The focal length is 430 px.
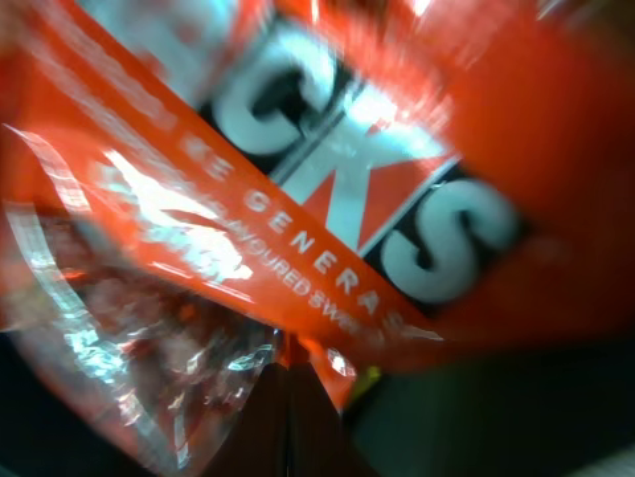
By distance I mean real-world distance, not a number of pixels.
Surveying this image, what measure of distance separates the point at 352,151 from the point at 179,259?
0.121 feet

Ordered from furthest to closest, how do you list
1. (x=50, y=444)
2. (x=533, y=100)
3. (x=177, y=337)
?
(x=50, y=444) > (x=177, y=337) > (x=533, y=100)

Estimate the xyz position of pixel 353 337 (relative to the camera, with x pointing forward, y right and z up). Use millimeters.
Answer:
(78, 6, -18)

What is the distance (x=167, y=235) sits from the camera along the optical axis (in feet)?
0.252

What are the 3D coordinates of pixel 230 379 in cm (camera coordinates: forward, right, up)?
(10.7, -2.2, -3.6)

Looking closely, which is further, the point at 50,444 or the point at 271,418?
the point at 50,444

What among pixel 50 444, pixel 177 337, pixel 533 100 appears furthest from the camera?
pixel 50 444

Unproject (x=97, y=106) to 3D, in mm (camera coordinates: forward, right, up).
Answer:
(72, -39, 23)

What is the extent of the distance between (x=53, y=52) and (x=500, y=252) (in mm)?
83

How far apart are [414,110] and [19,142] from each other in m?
0.074

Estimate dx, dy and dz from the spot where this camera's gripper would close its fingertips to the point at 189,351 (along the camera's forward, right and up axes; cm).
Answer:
(1.0, -2.4, 0.6)

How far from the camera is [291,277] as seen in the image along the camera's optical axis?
0.246 ft

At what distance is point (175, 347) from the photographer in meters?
0.104

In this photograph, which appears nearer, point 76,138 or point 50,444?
point 76,138

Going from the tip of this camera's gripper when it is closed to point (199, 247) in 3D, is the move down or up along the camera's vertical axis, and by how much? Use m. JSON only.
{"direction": "up", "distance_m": 0.033}

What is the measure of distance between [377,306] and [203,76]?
0.048m

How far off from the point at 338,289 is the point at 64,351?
0.076 m

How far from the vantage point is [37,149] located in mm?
77

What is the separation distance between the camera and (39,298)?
9.8cm

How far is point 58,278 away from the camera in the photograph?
0.304 ft

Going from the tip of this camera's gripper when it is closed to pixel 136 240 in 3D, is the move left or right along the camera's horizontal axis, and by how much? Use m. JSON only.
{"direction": "left", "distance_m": 0.026}

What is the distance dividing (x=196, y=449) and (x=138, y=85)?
0.302 ft

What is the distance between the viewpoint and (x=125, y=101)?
0.071 metres

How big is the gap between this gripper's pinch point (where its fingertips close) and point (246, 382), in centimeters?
1.6

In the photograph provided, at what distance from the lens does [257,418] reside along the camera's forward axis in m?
0.069

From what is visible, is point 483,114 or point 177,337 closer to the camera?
point 483,114

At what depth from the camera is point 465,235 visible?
69mm
